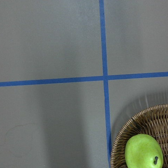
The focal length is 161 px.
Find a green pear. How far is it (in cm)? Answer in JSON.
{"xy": [143, 151], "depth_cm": 27.3}
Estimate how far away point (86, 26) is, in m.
0.353
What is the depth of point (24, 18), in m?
0.355
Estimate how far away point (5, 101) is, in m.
0.355
